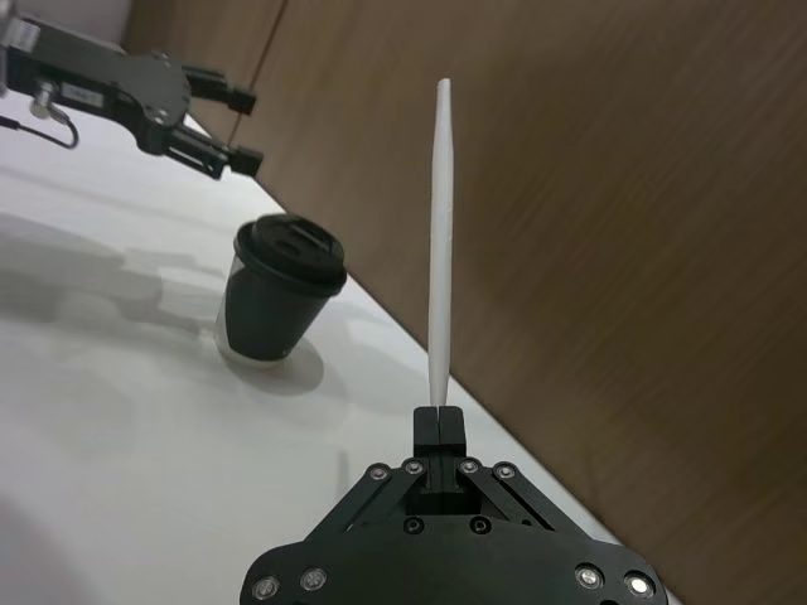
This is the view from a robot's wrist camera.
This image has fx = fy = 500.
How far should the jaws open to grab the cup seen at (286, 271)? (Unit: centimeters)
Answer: About 7.1 centimeters
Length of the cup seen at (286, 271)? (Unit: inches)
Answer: About 4.7 inches
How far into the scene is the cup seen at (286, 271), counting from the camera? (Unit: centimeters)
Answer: About 34.4 centimeters
